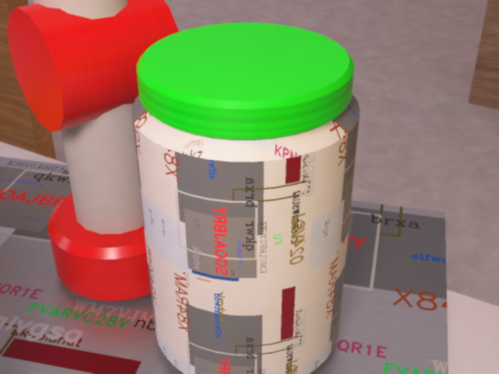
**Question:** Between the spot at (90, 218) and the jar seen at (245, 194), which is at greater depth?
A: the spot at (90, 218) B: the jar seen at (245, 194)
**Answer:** A

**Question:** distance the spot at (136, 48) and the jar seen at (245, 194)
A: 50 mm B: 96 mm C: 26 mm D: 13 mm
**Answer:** B

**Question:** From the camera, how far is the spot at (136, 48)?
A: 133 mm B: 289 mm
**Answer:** B

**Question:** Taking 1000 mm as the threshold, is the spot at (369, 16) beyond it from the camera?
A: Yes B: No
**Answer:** A

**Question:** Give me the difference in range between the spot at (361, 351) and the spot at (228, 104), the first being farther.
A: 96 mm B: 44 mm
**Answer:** A

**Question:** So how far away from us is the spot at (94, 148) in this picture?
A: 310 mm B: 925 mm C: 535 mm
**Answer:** A

